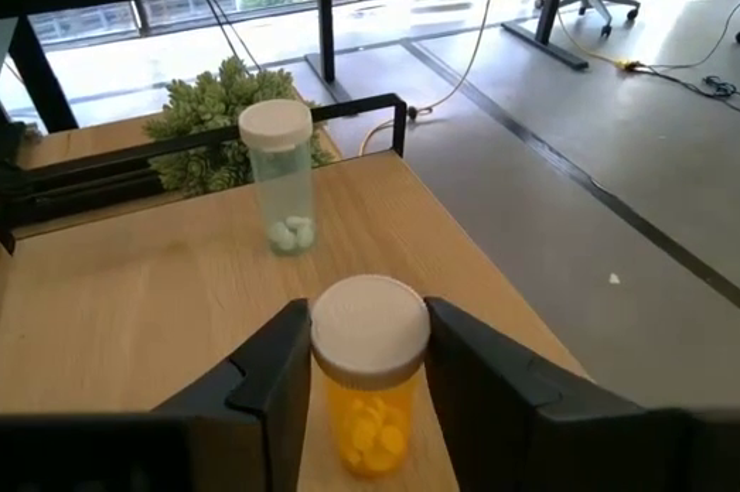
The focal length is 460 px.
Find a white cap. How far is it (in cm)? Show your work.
Pixel: (273, 122)
Edges: (238, 125), (311, 125)
Span in pixels = 311 − 238 = 73 px
Actual span ≈ 2.6 cm
Depth = focal length × actual span ÷ span in pixels = 460 × 2.6 ÷ 73 = 16.4 cm
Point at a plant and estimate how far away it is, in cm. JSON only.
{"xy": [208, 168], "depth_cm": 34.6}
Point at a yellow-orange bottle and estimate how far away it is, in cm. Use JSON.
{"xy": [368, 313], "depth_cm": 10.1}
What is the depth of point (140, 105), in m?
2.400
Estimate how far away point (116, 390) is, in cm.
15.4
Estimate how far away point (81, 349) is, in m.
0.167
